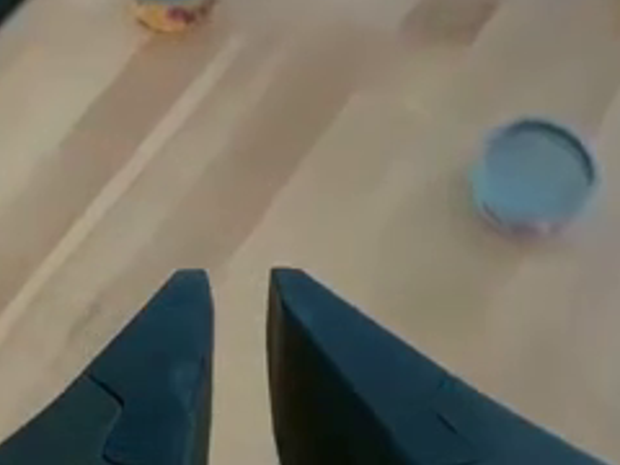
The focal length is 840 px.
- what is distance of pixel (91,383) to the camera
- Depth: 0.072m.
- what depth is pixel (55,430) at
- Its depth is about 0.063m.
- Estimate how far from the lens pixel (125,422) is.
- Its depth is about 0.065m.
